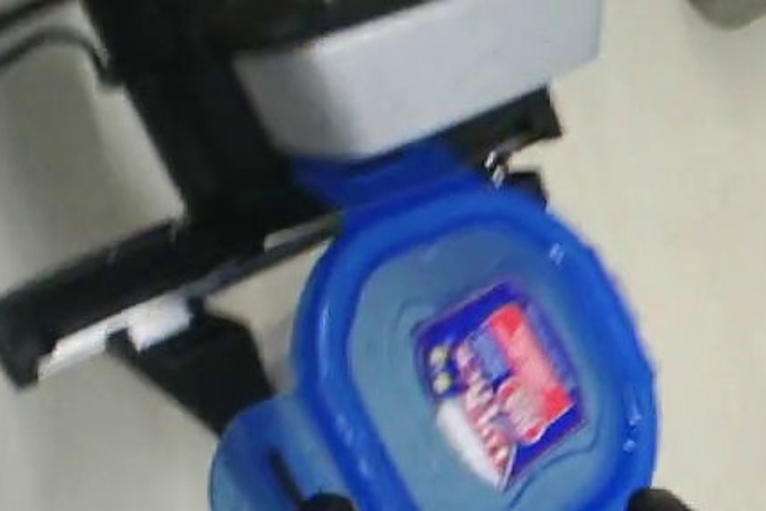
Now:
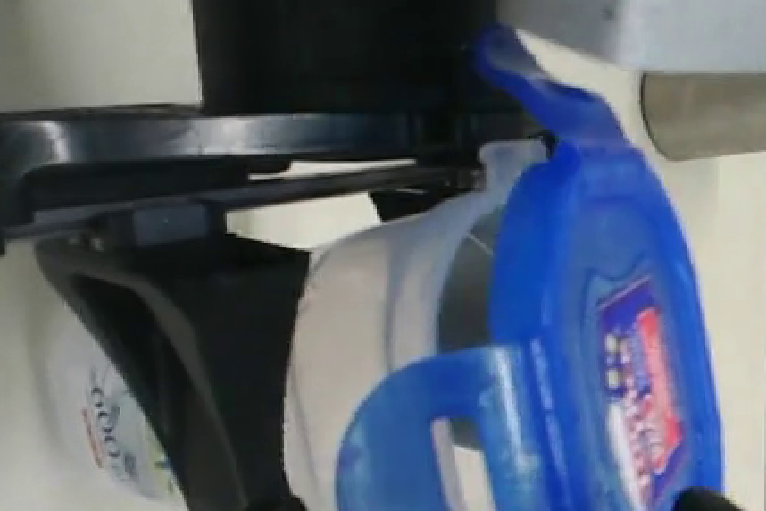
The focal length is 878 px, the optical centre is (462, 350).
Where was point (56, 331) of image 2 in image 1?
hidden
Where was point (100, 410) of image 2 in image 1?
hidden
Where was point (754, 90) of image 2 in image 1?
out of view
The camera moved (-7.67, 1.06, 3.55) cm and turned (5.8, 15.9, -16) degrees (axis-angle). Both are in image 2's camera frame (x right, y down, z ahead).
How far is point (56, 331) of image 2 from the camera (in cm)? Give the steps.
Match in image 1: hidden, so can't triangulate
Estimated depth ≈ 27.3 cm
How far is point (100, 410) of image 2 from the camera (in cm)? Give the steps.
Match in image 1: hidden, so can't triangulate
Estimated depth ≈ 27.7 cm
